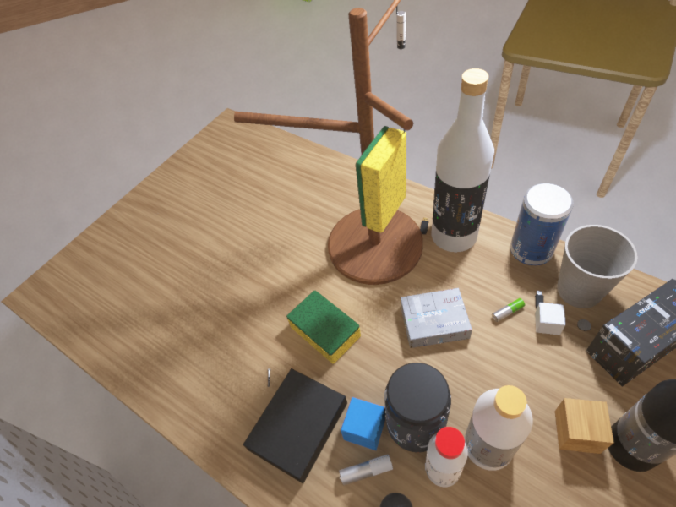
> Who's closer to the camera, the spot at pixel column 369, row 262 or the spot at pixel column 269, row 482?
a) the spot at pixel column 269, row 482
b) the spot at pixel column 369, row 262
a
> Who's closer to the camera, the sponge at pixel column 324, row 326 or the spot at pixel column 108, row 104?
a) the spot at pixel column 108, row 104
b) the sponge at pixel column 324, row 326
b
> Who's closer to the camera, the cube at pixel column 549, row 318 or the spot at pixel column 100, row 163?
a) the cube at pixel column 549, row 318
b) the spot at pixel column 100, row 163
a
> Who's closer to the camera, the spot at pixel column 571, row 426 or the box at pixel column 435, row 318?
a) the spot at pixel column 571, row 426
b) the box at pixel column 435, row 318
a
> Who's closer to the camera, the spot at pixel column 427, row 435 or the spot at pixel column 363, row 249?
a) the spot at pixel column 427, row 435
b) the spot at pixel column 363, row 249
a
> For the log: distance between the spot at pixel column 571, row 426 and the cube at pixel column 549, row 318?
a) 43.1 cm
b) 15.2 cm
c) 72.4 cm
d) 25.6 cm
b
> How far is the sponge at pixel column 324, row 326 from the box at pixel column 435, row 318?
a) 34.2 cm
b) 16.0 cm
b
